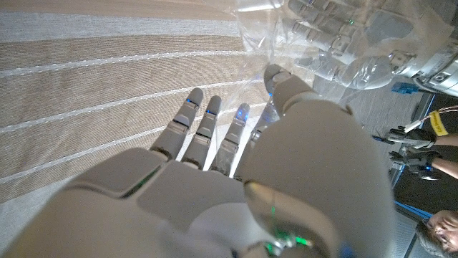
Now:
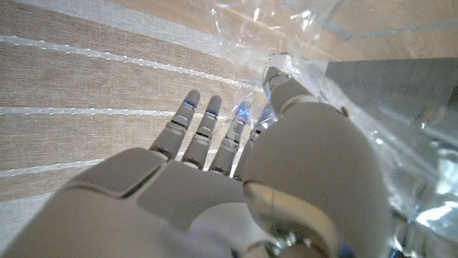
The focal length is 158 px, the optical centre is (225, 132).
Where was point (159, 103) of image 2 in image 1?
[207, 78]
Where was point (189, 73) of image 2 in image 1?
[221, 53]
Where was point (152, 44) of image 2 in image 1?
[198, 40]
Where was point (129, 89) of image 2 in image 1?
[190, 72]
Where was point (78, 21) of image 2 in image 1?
[161, 37]
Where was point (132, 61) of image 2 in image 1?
[189, 54]
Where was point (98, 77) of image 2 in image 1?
[174, 68]
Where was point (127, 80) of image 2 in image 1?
[188, 67]
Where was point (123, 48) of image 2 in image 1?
[184, 47]
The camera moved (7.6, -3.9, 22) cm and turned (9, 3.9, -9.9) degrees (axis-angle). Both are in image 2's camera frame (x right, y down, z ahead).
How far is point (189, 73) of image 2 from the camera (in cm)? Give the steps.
Same point in image 1: (221, 53)
Lens distortion: small, but non-square pixels can throw off triangulation
Depth by eye ≈ 40.5 cm
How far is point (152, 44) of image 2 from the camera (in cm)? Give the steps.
Same point in image 1: (198, 40)
Lens distortion: small, but non-square pixels can throw off triangulation
Depth by eye ≈ 34.7 cm
